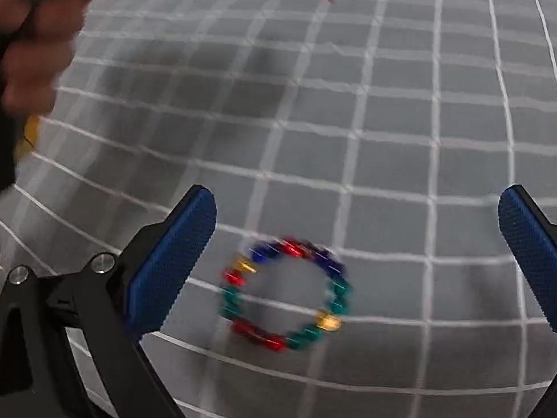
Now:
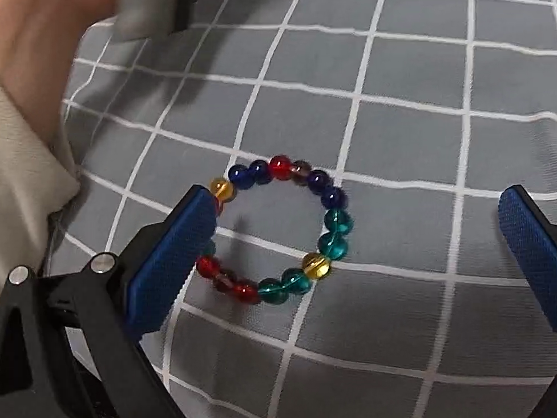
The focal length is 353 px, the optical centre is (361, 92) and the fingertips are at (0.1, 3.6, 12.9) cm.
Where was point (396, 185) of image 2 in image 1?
[382, 257]
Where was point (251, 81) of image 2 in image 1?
[255, 172]
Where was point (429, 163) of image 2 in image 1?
[407, 239]
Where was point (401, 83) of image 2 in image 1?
[380, 177]
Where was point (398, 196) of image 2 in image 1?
[384, 266]
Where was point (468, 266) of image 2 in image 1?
[444, 314]
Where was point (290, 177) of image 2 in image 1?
[297, 253]
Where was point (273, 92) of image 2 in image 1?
[275, 184]
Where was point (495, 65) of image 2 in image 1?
[456, 161]
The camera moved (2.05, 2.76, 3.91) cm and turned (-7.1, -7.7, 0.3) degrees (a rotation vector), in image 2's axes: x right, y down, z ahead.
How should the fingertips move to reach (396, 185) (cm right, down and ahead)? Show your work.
Same point in image 1: (382, 257)
Lens distortion: large, but it has little effect on this depth
Corrected for the turn = (382, 257) rotated by (7.1, 7.7, -0.3) degrees = (429, 208)
Shift in x = 429 - 396 = 33 px
Pixels from centre = 429 - 361 = 68 px
Depth = (focal length × move right - pixels from centre × move ahead) / shift = (353 × 2.05 - 68 × 3.91) / 33 = (723.65 - 265.88) / 33 = 457.77 / 33 = 13.9 cm
Right of the camera = (x - centre x) × depth / focal length = (396 - 361) × 13.9 / 353 = 1.4 cm
Down from the camera = (y - centre y) × depth / focal length = (185 - 92) × 13.9 / 353 = 3.7 cm
From the fingertips = (right, down, depth) - fingertips = (1.4, 3.7, 13.9) - (0.1, 3.6, 12.9) = (1.3, 0.1, 1.0) cm
Between the fingers? maybe
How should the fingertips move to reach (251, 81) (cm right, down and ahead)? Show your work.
Same point in image 1: (255, 172)
Lens distortion: small
Corrected for the turn = (255, 172) rotated by (7.1, 7.7, -0.3) degrees = (307, 126)
Shift in x = 307 - 251 = 56 px
Pixels from centre = 307 - 361 = -54 px
Depth = (focal length × move right - pixels from centre × move ahead) / shift = (353 × 2.05 - (-54) × 3.91) / 56 = (723.65 - (-211.14)) / 56 = 934.79 / 56 = 16.7 cm
Right of the camera ≈ -5.4 cm
Down from the camera ≈ -0.6 cm
From the fingertips = (right, down, depth) - fingertips = (-5.4, -0.6, 16.7) - (0.1, 3.6, 12.9) = (-5.5, -4.2, 3.8) cm
Between the fingers? no
